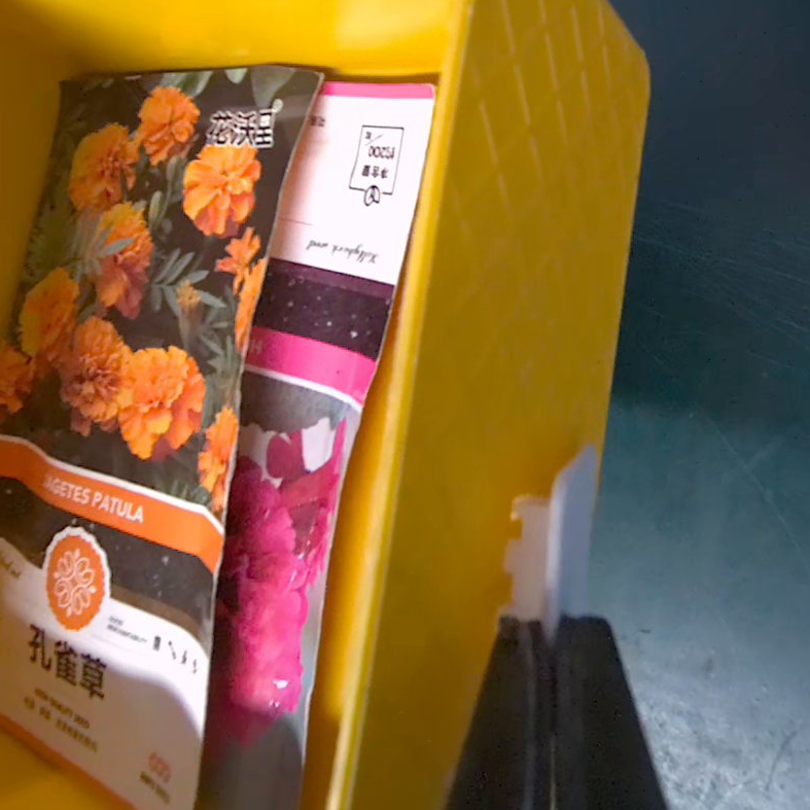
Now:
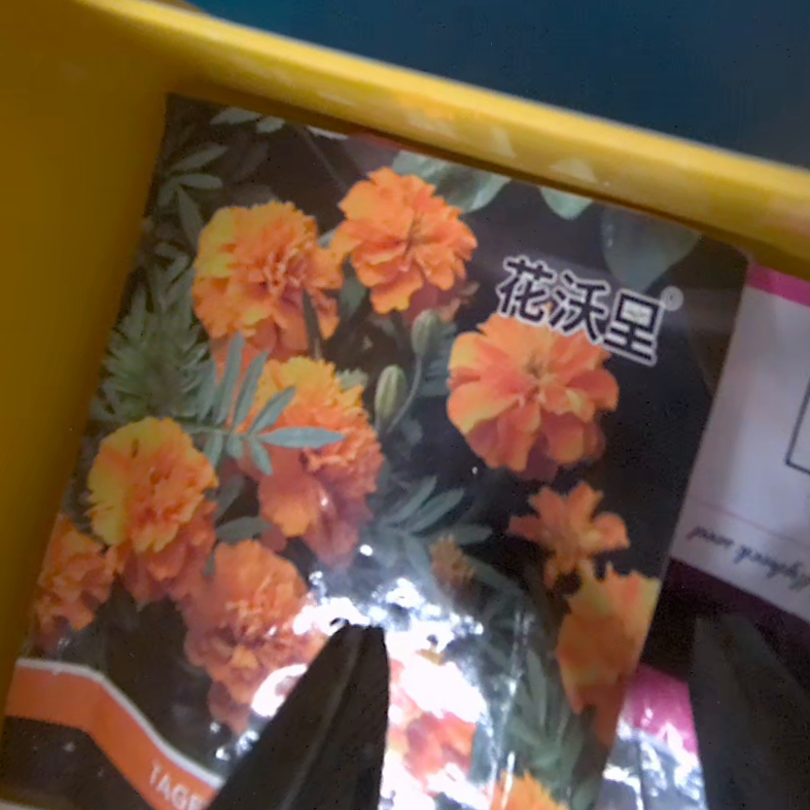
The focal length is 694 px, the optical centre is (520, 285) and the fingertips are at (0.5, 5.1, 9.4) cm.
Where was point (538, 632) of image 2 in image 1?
[230, 324]
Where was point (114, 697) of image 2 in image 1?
[30, 447]
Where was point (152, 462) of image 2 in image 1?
[51, 297]
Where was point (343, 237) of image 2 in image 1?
[140, 132]
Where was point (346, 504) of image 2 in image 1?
[135, 277]
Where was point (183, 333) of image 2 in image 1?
[65, 214]
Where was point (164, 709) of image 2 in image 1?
[50, 437]
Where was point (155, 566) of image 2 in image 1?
[49, 354]
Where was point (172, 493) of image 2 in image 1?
[59, 309]
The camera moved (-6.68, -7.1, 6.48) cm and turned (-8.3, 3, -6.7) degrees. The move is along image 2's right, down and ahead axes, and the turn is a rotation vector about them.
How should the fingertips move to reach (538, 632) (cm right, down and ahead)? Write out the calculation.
In image 1: (230, 324)
Lens distortion: small
Without the rotation = (230, 324) rotated by (8.3, -3, 6.7) degrees = (188, 186)
Parallax in y = 186 - 632 = -446 px
Pixels from centre = 186 - 285 = -99 px
Depth = (focal length × move down - pixels from centre × move ahead) / parallax = (694 × (-7.1) - (-99) × 6.48) / (-446) = (-4927.4 - (-641.52)) / (-446) = -4285.88 / (-446) = 9.6 cm
Right of the camera ≈ 0.2 cm
Down from the camera ≈ 4.5 cm
From the fingertips = (right, down, depth) - fingertips = (0.2, 4.5, 9.6) - (0.5, 5.1, 9.4) = (-0.3, -0.6, 0.2) cm
Between the fingers? yes
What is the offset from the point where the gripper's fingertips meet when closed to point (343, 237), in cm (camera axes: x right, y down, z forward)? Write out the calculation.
In image 1: (140, 132)
Lens distortion: small
Without the rotation = (140, 132) rotated by (8.3, -3, 6.7) degrees = (99, -34)
Parallax in y = -34 - 237 = -271 px
Pixels from centre = -34 - 285 = -319 px
Depth = (focal length × move down - pixels from centre × move ahead) / parallax = (694 × (-7.1) - (-319) × 6.48) / (-271) = (-4927.4 - (-2067.12)) / (-271) = -2860.28 / (-271) = 10.6 cm
Right of the camera = (x - centre x) × depth / focal length = (343 - 520) × 10.6 / 694 = -2.7 cm
Down from the camera = (y - centre y) × depth / focal length = (237 - 285) × 10.6 / 694 = -0.7 cm
From the fingertips = (right, down, depth) - fingertips = (-2.7, -0.7, 10.6) - (0.5, 5.1, 9.4) = (-3.2, -5.8, 1.2) cm
Between the fingers? no
